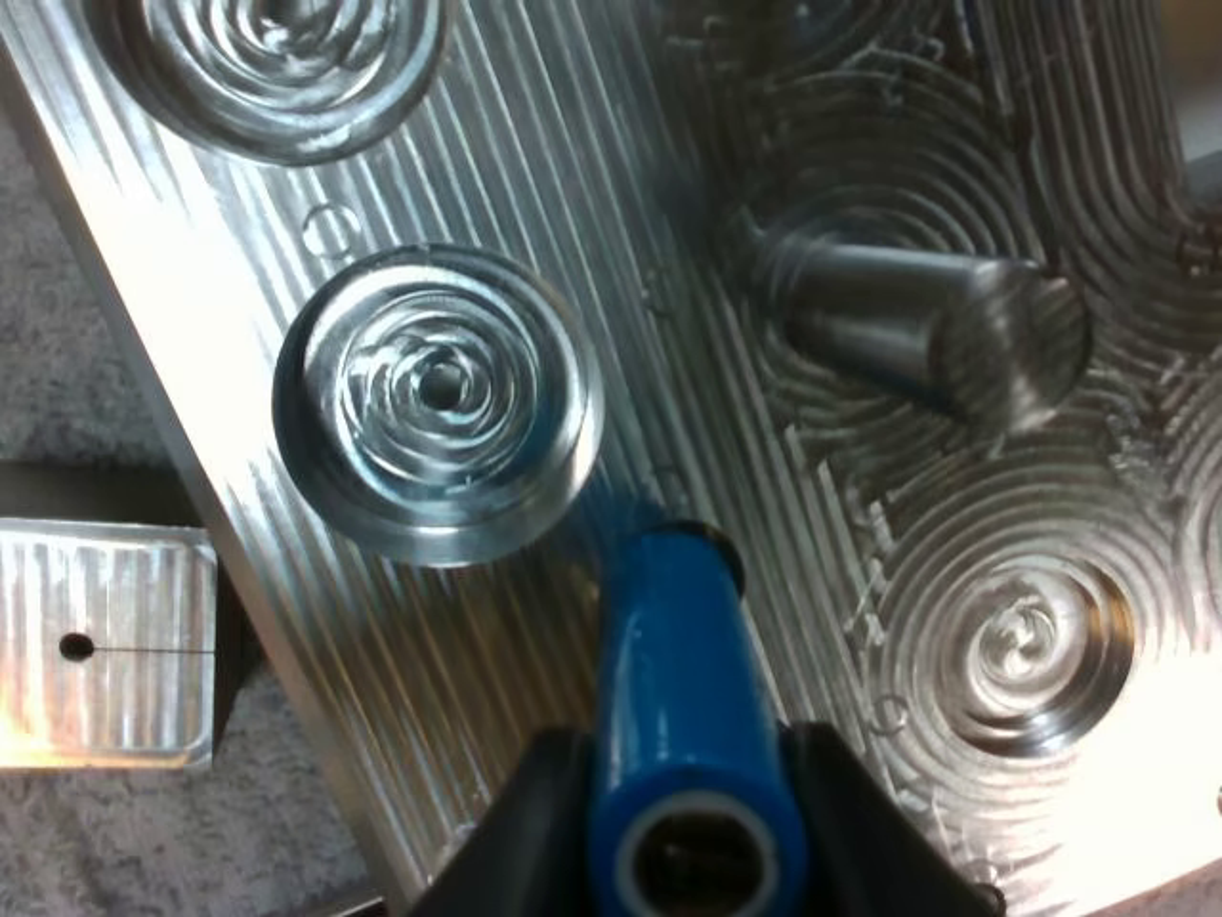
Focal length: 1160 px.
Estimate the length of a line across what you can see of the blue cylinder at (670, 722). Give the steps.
True size ≈ 1.5 cm
Edges: (598, 722), (774, 722)
Apparent size = 774 − 598 = 176 px
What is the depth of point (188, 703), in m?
0.178
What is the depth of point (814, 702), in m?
0.164
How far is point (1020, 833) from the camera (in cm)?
17.7
